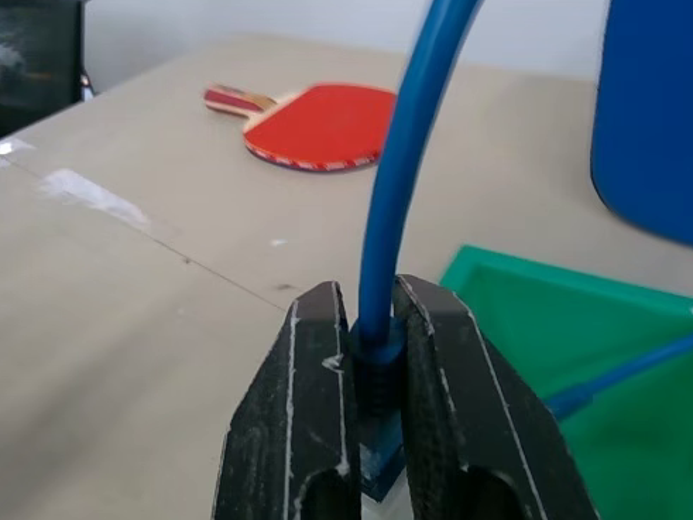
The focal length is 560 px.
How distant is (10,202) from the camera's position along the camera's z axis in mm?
498

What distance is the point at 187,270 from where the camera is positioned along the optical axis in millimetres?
390

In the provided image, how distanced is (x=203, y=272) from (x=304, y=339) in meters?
0.327

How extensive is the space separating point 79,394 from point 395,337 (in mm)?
282

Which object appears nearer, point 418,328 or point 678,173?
point 418,328

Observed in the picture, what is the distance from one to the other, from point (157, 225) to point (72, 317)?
10.7 centimetres

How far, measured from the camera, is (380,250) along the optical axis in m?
0.077

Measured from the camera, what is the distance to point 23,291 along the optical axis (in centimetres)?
39.0

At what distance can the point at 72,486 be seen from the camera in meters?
0.264

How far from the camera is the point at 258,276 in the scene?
14.86 inches

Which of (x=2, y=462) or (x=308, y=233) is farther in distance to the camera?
(x=308, y=233)

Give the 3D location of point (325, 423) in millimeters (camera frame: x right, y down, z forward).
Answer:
(-2, 18, 62)

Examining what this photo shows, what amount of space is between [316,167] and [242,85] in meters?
0.245

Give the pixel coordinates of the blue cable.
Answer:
(415, 140)

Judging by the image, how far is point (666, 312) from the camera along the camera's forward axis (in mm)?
207

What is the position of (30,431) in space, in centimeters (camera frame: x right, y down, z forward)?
(-17.0, 9.2, 29.1)

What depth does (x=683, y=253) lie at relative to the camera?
343 mm

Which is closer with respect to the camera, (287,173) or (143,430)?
(143,430)
